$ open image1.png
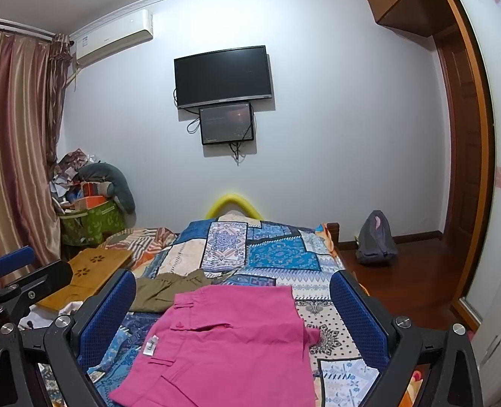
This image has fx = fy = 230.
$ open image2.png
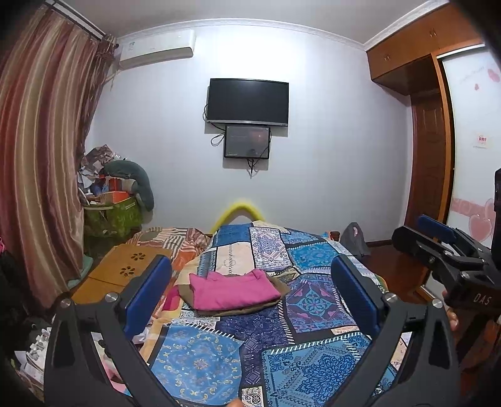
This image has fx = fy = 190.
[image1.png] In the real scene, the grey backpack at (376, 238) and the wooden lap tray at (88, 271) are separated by 1.84 m, point to point.
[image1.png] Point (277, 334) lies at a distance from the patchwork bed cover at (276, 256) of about 0.40 m.
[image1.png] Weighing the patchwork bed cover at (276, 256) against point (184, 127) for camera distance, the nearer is the patchwork bed cover at (276, 256).
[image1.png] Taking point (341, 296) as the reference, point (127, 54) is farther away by 1.46 m.
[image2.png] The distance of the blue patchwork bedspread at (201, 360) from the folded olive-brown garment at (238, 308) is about 0.22 m.
